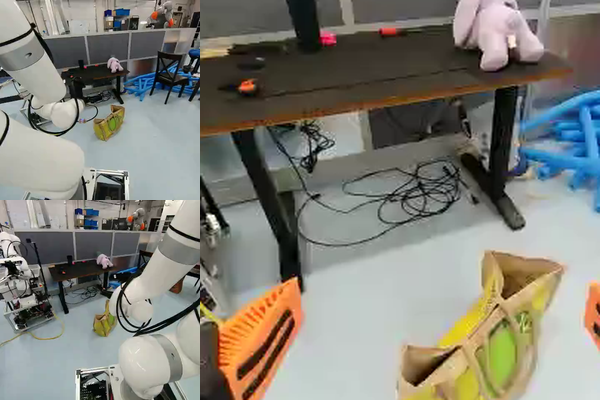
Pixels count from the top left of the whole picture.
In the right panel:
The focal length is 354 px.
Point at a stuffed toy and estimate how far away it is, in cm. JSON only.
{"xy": [493, 27], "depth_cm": 98.3}
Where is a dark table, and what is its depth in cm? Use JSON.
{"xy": [350, 86], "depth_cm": 91.4}
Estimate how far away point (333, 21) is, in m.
1.244
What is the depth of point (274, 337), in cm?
14.8
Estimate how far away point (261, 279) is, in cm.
124.0
